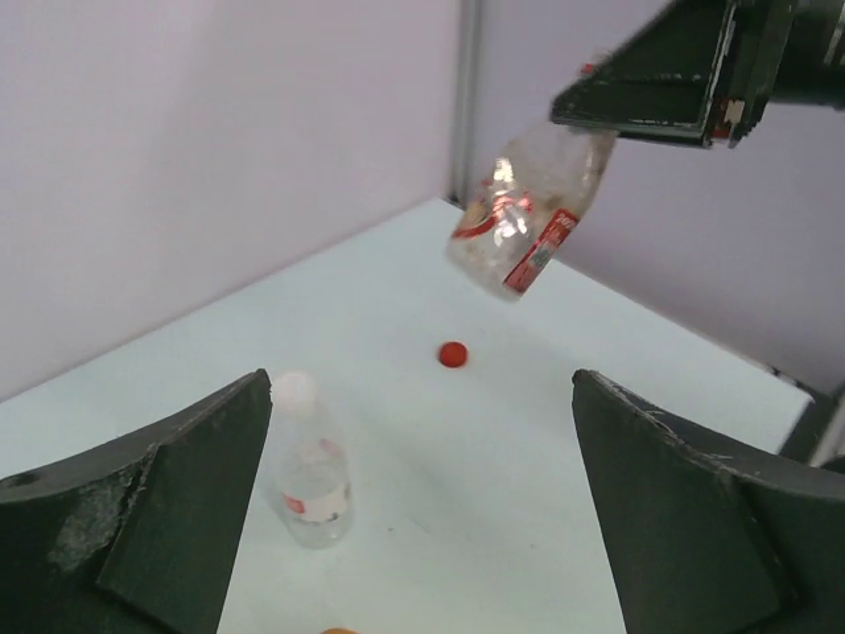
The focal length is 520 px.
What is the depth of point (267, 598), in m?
0.483
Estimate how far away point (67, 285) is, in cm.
62.7
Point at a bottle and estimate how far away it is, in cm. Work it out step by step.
Position in the image: (312, 472)
Opposite edges: (280, 463), (345, 455)
Apparent size = sqrt((345 - 280)^2 + (463 - 455)^2) = 65 px
Physical size: about 5.6 cm
Depth = focal length * physical size / apparent size = 520 * 5.6 / 65 = 44.8 cm
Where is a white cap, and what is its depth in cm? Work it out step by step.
Position in the image: (295, 388)
Opposite edges: (294, 371), (294, 414)
Apparent size = 414 - 371 = 43 px
Physical size: about 3.2 cm
Depth = focal length * physical size / apparent size = 520 * 3.2 / 43 = 38.7 cm
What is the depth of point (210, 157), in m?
0.675
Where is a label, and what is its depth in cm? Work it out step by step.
Position in the image: (561, 225)
Opposite edges: (512, 289), (571, 212)
Apparent size = sqrt((571 - 512)^2 + (289 - 212)^2) = 97 px
Physical size: about 5.5 cm
Depth = focal length * physical size / apparent size = 520 * 5.5 / 97 = 29.5 cm
